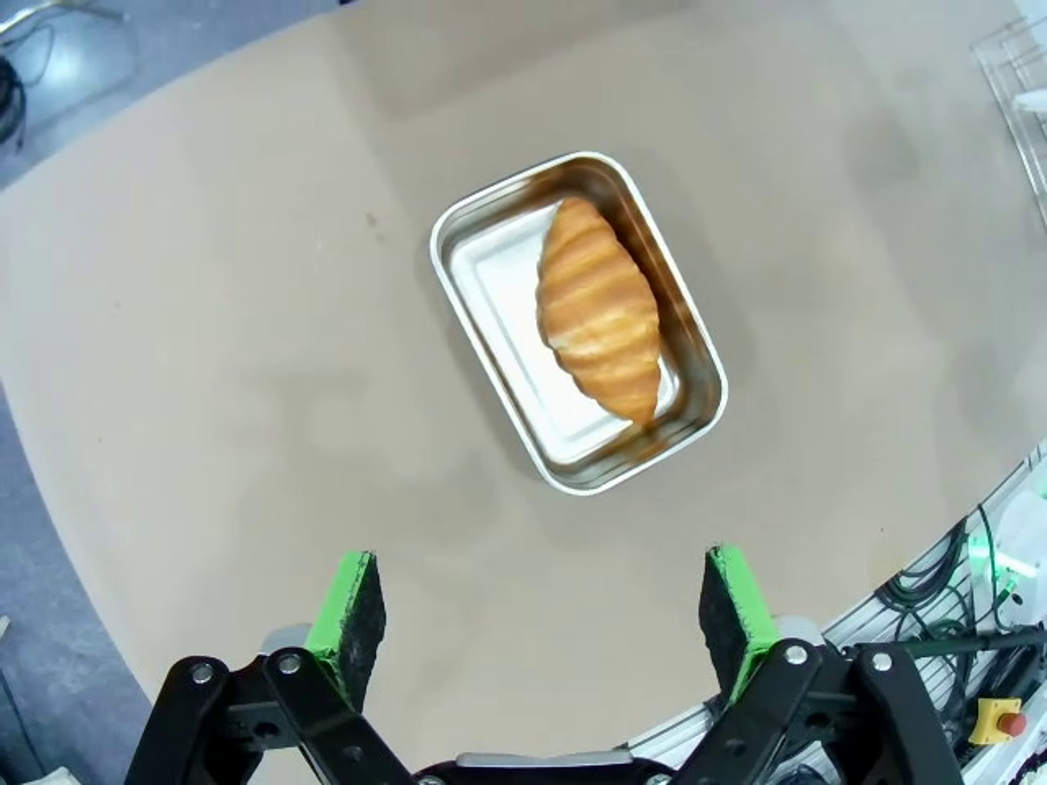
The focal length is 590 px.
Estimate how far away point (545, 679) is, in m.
0.40
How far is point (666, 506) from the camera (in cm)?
39.9
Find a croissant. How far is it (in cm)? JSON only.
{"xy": [597, 309], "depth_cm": 34.2}
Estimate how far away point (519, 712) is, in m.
0.39
